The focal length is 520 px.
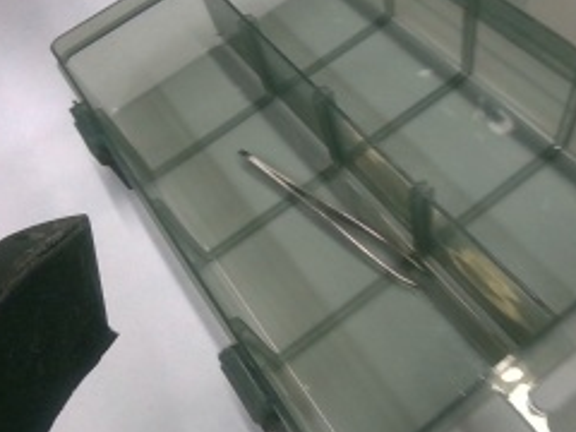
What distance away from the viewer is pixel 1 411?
65 millimetres

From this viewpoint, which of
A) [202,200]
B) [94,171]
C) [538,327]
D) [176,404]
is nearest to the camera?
[538,327]

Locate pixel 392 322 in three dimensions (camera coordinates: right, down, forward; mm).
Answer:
(34, 35, 166)

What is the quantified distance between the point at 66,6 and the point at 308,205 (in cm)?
19.8

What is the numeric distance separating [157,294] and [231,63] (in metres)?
0.111

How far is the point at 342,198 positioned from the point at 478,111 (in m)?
0.063

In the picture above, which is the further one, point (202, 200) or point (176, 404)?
point (202, 200)

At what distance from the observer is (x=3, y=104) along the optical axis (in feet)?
0.886

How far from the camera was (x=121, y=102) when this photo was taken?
247 mm

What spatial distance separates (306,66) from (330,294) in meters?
0.108

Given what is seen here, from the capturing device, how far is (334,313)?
0.568ft

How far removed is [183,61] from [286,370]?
0.156 m

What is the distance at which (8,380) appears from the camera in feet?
0.217

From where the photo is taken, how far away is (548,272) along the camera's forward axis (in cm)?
16.1

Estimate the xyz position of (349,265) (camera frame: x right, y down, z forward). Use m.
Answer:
(0.021, 0.017, 0.180)

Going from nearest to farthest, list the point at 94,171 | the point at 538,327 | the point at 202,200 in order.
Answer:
the point at 538,327, the point at 202,200, the point at 94,171

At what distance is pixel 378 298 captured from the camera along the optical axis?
0.562 ft

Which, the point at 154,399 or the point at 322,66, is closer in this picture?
the point at 154,399

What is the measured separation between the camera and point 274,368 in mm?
169

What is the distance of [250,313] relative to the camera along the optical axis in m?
0.181

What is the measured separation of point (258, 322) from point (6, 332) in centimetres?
11.7

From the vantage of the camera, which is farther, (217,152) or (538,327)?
(217,152)

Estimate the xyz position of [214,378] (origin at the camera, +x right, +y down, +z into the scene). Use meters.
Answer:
(-0.024, 0.054, 0.174)
